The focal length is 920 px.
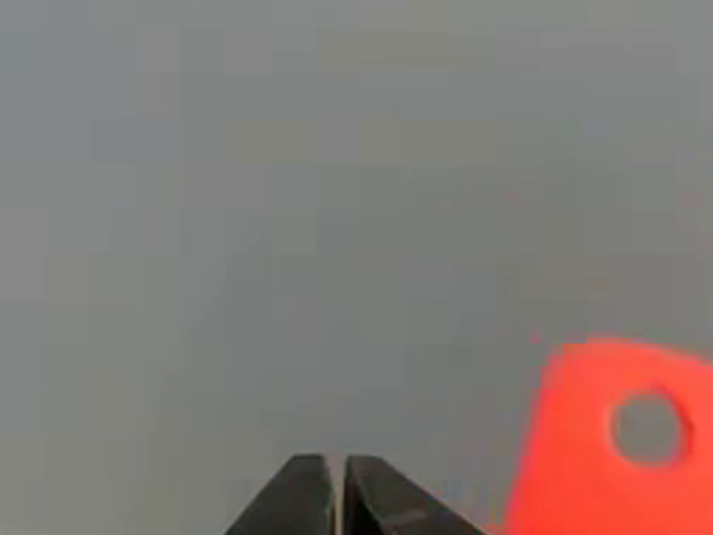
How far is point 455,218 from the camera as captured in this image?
0.171 m

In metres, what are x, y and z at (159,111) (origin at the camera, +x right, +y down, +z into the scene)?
(-0.037, -0.029, 0.173)

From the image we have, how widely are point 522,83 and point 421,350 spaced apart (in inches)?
2.01

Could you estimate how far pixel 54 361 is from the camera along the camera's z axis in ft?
0.569

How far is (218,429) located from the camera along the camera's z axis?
0.173 metres

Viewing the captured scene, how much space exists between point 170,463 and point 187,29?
82 millimetres

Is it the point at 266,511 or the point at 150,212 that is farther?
the point at 150,212

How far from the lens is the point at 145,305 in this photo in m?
0.173

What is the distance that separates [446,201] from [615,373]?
0.043m

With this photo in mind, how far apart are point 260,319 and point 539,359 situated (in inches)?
2.04

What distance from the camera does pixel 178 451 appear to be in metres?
0.173

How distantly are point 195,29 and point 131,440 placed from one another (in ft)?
0.258

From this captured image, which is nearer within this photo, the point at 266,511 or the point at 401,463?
the point at 266,511

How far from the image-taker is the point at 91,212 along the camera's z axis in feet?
0.568

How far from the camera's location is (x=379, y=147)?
0.563 feet

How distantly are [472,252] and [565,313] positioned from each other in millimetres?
20

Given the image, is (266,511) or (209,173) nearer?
(266,511)

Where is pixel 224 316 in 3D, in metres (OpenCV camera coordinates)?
(-0.025, 0.009, 0.173)

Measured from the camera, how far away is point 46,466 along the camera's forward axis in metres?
0.174

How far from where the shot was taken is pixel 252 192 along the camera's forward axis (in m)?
0.172

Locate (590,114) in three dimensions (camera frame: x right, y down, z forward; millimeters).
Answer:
(41, -27, 170)
